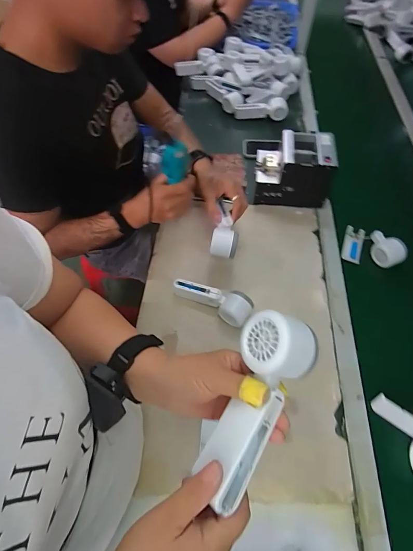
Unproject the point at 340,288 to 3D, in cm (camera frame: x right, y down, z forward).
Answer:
(29.6, 2.1, 64.6)

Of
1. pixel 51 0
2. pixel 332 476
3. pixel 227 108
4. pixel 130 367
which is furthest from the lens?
pixel 227 108

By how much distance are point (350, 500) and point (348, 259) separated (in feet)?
1.48

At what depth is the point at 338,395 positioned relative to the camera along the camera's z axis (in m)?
0.56

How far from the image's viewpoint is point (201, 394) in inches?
11.74

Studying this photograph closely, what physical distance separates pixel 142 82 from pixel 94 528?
0.85 meters

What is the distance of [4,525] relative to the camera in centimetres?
21.0

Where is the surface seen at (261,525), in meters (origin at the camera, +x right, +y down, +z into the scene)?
(0.087, 0.368, 0.477)

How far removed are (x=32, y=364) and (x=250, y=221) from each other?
623mm

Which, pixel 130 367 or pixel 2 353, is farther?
pixel 130 367

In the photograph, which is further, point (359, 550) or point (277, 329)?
point (359, 550)

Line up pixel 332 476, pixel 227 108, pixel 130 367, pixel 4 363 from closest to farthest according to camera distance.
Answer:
1. pixel 4 363
2. pixel 130 367
3. pixel 332 476
4. pixel 227 108

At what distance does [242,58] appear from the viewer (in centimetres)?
101.8

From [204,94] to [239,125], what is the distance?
0.592 feet

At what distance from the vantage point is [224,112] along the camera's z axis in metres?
0.96

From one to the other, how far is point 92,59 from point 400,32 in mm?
1192

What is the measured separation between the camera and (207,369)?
0.994ft

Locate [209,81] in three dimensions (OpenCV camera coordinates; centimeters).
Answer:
(1.9, -65.8, 98.1)

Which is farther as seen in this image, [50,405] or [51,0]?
[51,0]

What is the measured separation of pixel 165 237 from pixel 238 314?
27.6 centimetres

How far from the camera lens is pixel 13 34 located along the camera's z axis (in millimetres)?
471

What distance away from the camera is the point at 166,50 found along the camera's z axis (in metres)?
1.06

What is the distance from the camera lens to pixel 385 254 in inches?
26.06
